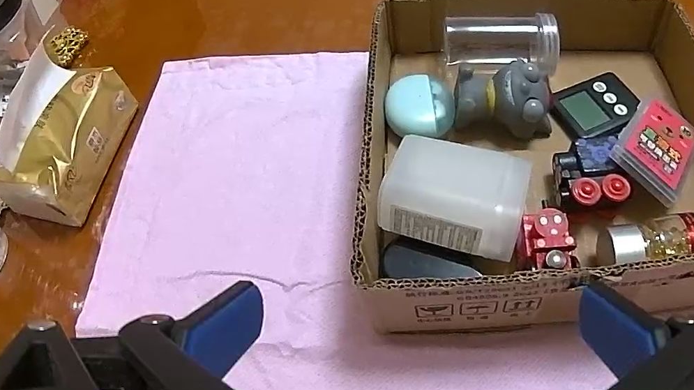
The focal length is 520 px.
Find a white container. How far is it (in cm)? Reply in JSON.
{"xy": [448, 195], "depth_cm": 28.8}
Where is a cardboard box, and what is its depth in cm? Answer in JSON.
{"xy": [642, 40], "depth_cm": 42.8}
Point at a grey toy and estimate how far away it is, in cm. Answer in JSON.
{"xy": [515, 97], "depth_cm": 35.0}
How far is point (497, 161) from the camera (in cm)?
30.9
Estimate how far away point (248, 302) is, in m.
0.13
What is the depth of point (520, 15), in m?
0.41
